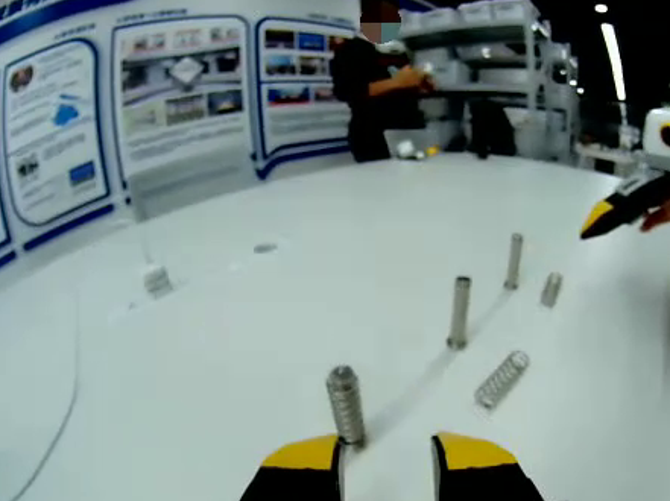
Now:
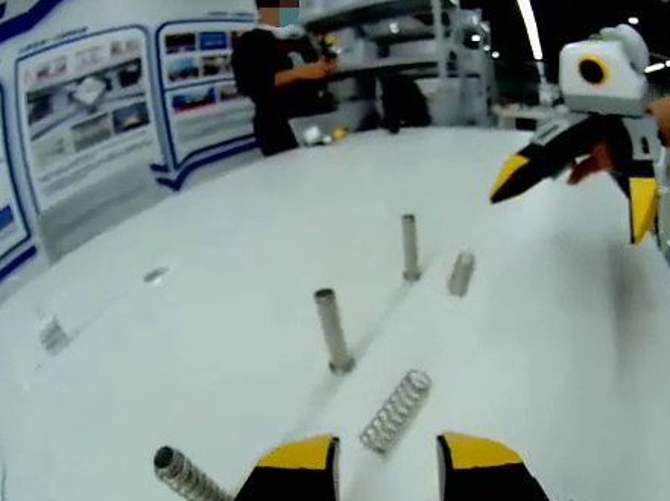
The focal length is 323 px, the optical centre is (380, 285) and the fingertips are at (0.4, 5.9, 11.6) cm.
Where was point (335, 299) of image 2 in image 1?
[469, 287]
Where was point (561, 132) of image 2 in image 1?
[640, 186]
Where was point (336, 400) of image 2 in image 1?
[449, 369]
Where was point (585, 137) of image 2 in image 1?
[659, 192]
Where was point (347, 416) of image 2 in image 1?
[457, 383]
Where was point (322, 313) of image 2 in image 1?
[458, 296]
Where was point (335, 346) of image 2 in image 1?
[457, 325]
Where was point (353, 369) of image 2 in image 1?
[464, 348]
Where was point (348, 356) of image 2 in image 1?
[464, 335]
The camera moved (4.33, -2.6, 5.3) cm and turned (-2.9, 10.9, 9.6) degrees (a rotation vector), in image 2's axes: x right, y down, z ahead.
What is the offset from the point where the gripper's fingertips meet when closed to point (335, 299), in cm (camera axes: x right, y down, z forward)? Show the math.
Match in image 1: (469, 287)
Lens distortion: small
Corrected for the turn = (469, 287) rotated by (2.9, -10.9, -9.6) degrees = (404, 261)
Disparity in x = 404 - 335 = 69 px
Pixels from centre = 404 - 380 = 24 px
Depth = (focal length × move right - pixels from centre × move ahead) / disparity = (323 × 4.33 - 24 × 5.3) / 69 = (1398.59 - 127.2) / 69 = 1271.39 / 69 = 18.4 cm
Right of the camera = (x - centre x) × depth / focal length = (335 - 380) × 18.4 / 323 = -2.6 cm
Down from the camera = (y - centre y) × depth / focal length = (299 - 285) × 18.4 / 323 = 0.8 cm
Offset = (right, down, depth) - fingertips = (-2.6, 0.8, 18.4) - (0.4, 5.9, 11.6) = (-3.0, -5.1, 6.8) cm
Between the fingers? no
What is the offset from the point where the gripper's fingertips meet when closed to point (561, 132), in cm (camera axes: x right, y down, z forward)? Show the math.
Match in image 1: (640, 186)
Lens distortion: too large to triangulate
Depth by eye ≈ 21.8 cm
Right of the camera ≈ 15.1 cm
Down from the camera ≈ -12.8 cm
Offset = (right, down, depth) - fingertips = (15.1, -12.8, 21.8) - (0.4, 5.9, 11.6) = (14.7, -18.7, 10.2) cm
Between the fingers? no
